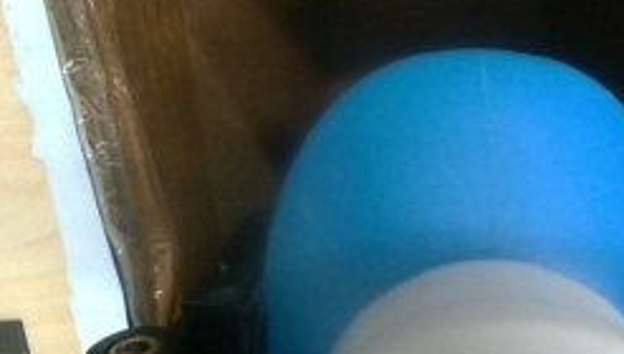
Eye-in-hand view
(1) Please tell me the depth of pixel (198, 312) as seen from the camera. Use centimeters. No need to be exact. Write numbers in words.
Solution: eight centimetres
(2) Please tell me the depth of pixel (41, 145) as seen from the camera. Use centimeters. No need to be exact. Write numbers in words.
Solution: twenty-seven centimetres
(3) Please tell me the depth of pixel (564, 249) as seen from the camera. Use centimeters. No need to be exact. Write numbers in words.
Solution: seven centimetres
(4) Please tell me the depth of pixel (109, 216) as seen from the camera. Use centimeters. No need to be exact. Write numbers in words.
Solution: eight centimetres
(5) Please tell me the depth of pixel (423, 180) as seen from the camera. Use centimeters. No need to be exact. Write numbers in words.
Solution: seven centimetres
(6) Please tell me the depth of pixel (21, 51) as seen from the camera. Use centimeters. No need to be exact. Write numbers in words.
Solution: twenty-six centimetres
